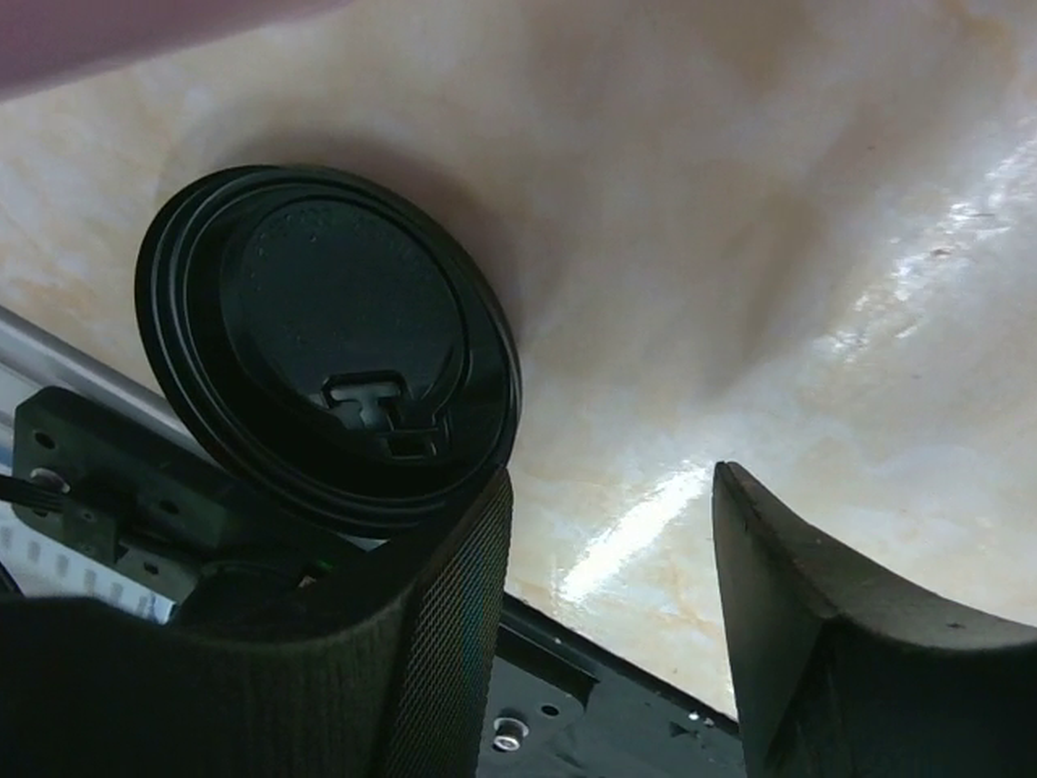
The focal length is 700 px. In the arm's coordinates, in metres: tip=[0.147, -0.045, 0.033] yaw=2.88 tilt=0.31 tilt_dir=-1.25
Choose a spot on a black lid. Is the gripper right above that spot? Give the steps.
Black lid: pixel (320, 316)
Going straight down, the gripper lands at: (629, 408)
Offset right in the image ≈ -0.074 m
Offset up in the image ≈ 0.021 m
Image right, in the arm's axes = (cos(yaw), sin(yaw)) = (cos(2.88), sin(2.88)) = (-0.966, 0.259)
Image up, in the arm's axes = (-sin(yaw), cos(yaw)) = (-0.259, -0.966)
Move = offset right × image right + offset up × image up = -0.074 × (-0.966, 0.259) + 0.021 × (-0.259, -0.966) = (0.066, -0.039) m
Goal = tip + move = (0.147, -0.045) + (0.066, -0.039) = (0.213, -0.084) m
Length of the move = √(0.066² + (-0.039)²) = 0.077 m
Lined up (within 0.02 m)? 0.077 ≥ 0.02, so no
